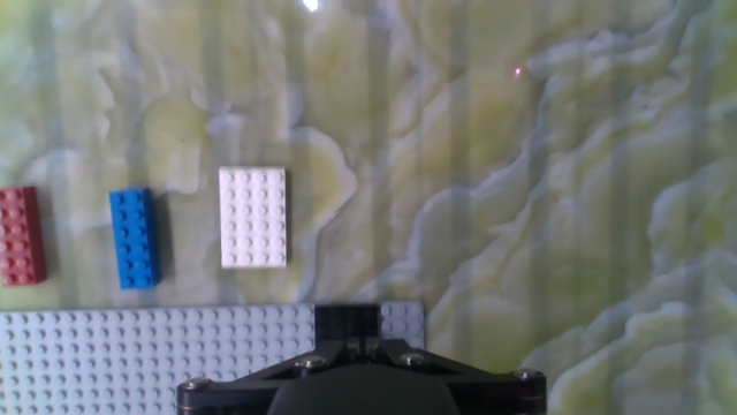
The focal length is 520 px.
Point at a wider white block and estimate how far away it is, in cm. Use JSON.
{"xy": [251, 185], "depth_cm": 25.6}
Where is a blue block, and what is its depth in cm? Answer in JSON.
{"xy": [131, 205], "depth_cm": 24.9}
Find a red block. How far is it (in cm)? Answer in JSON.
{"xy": [21, 243], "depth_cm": 24.9}
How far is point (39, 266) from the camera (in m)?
0.26
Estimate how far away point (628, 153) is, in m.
0.26
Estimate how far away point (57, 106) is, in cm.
25.3
